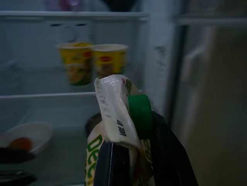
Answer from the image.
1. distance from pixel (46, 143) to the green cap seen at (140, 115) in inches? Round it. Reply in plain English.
They're about 19 inches apart.
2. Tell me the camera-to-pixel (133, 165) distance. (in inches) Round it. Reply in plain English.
Maybe 3 inches.
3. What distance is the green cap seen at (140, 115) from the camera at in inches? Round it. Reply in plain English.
Somewhere near 3 inches.
